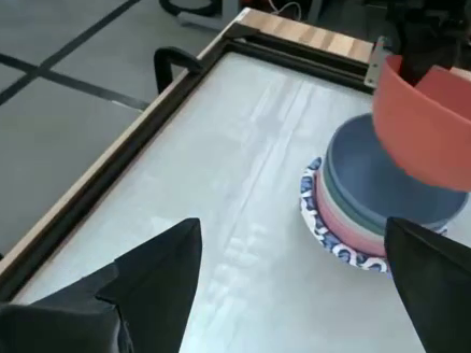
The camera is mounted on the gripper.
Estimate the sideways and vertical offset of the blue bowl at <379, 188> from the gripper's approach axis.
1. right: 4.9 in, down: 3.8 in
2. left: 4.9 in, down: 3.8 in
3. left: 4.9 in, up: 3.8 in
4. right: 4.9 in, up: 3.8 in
1. right: 4.9 in, down: 3.8 in
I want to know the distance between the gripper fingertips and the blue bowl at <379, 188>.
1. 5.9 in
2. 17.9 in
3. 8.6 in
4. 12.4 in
4. 12.4 in
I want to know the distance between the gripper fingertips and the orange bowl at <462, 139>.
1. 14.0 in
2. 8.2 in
2. 8.2 in
